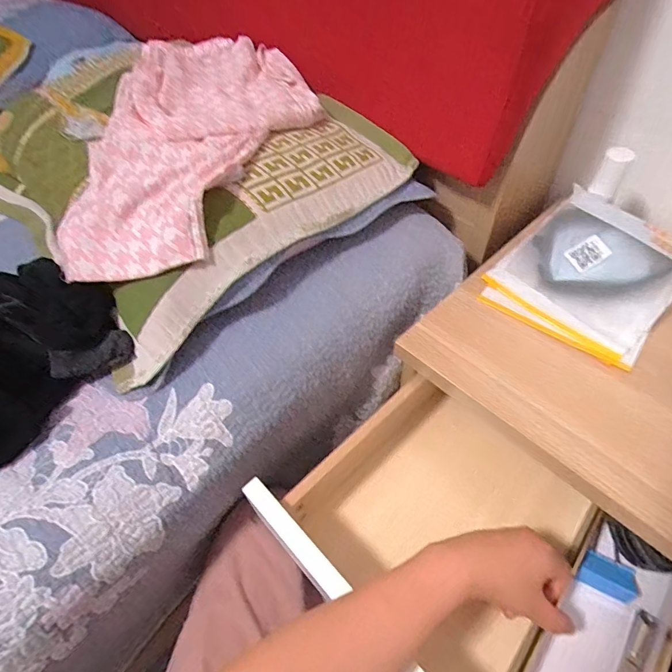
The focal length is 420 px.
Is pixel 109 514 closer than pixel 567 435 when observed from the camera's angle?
Yes

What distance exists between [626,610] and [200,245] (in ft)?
1.830

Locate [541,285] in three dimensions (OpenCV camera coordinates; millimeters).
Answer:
(246, -60, 510)

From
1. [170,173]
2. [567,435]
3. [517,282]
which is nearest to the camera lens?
[567,435]

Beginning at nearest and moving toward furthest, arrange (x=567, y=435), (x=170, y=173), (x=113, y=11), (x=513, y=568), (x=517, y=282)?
(x=513, y=568), (x=567, y=435), (x=170, y=173), (x=517, y=282), (x=113, y=11)

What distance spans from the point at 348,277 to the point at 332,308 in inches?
1.92

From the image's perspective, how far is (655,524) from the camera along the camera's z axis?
1.186 ft

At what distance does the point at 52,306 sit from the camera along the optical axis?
0.452 m

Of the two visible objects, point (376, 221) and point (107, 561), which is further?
point (376, 221)

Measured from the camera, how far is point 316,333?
474 mm

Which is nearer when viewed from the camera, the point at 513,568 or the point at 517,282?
the point at 513,568

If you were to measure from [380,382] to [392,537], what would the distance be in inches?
7.31

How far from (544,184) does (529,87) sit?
216 millimetres

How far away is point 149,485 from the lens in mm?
394

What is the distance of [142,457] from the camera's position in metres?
0.404

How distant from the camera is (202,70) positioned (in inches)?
24.87

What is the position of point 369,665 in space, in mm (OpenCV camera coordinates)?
(23, 226, 292)

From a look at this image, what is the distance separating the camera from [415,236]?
0.555 metres

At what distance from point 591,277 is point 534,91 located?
0.703 feet

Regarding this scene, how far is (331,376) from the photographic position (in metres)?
0.492

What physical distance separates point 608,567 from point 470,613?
0.152m

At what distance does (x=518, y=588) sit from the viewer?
1.140 ft

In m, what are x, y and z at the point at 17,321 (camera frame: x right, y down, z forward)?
(-0.315, -0.015, 0.420)
